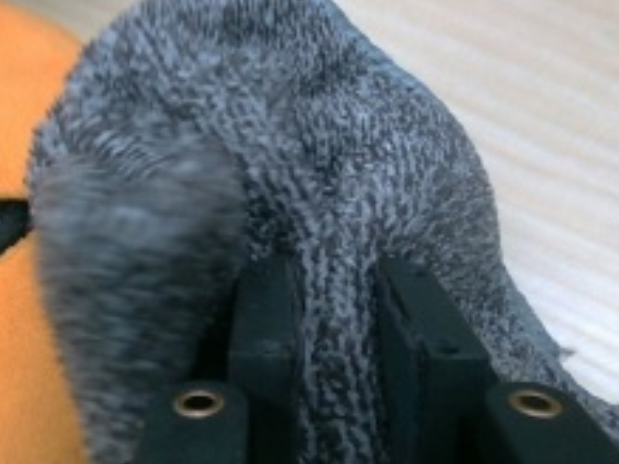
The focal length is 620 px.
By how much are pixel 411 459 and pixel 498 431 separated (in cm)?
1.6

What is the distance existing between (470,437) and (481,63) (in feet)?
0.634

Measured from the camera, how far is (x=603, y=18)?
9.93 inches

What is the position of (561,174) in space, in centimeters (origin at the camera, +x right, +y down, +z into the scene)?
(8.6, -2.0, 21.6)

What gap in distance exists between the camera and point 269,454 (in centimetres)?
7.3

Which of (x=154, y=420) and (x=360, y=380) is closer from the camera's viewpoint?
(x=154, y=420)

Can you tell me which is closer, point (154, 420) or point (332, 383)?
point (154, 420)

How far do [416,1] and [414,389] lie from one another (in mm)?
213

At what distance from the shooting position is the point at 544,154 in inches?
8.65

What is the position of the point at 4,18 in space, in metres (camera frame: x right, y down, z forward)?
(-0.074, -0.051, 0.147)

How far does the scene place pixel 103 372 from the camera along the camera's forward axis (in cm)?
8.4

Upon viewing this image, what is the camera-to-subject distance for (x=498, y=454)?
0.064m

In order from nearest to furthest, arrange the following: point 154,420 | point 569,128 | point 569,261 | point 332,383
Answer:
point 154,420 → point 332,383 → point 569,261 → point 569,128

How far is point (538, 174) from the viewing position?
216 mm

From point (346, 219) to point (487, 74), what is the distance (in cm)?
15.8

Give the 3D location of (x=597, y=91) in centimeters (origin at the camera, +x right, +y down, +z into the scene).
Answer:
(10.6, -5.1, 23.4)

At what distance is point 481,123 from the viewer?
0.226 meters

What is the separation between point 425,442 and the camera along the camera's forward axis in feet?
0.247

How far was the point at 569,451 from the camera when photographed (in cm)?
6.1

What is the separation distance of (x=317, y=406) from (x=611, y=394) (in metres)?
0.127

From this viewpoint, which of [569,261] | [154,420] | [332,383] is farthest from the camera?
[569,261]
